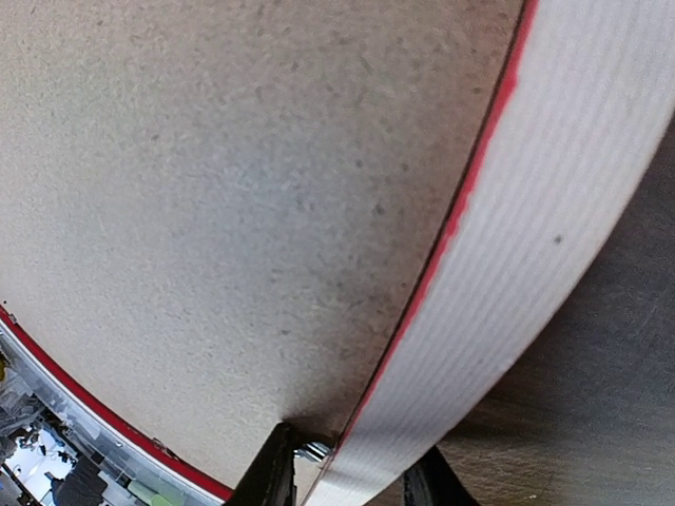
Give the depth of the point at (509, 401) relative to the camera. 0.070 m
Measure the point at (509, 401) to the point at (384, 281), straight line. 0.045 m
distance camera the point at (44, 310) 0.141 m
Which is closest to the camera between the point at (384, 281) and the point at (51, 212)? The point at (384, 281)
Which is nearer to us in this shot, the point at (553, 158) or the point at (309, 361)? The point at (553, 158)
